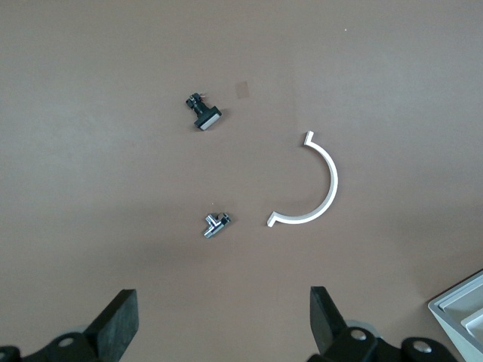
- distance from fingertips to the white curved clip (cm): 39.4
